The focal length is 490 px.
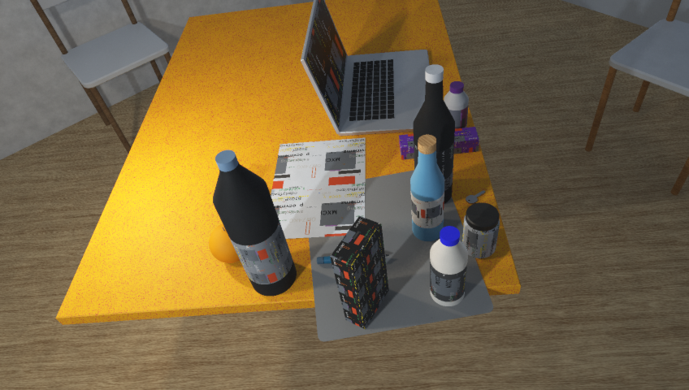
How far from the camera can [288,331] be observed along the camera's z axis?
1782mm

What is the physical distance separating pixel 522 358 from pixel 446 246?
104.9cm

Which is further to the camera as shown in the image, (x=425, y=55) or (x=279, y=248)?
(x=425, y=55)

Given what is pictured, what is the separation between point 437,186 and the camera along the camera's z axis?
0.85 m

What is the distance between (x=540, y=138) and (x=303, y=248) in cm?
169.2

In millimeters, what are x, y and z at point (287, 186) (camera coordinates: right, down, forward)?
(-129, -19, 1107)

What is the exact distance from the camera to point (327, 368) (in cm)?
166.7

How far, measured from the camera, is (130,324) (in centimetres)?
188.6

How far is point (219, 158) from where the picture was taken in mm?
720

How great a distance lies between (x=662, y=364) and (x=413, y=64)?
121.1cm

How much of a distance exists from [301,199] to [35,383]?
1398 mm

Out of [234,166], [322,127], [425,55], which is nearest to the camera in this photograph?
[234,166]

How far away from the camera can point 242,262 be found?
0.86 meters

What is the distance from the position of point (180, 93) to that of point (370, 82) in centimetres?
55.2

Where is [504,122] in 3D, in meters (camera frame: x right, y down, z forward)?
(0.784, -0.355, 2.408)

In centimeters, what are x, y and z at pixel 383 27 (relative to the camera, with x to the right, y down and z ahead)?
(12.1, -52.4, 154.0)

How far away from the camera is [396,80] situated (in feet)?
4.32

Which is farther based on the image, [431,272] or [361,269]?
[431,272]

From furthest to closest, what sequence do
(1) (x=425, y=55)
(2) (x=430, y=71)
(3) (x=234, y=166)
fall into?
(1) (x=425, y=55) → (2) (x=430, y=71) → (3) (x=234, y=166)

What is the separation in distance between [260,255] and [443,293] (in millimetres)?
313

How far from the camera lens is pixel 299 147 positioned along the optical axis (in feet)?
3.92

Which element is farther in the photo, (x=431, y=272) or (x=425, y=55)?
(x=425, y=55)

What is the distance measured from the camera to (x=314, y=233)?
3.291 ft
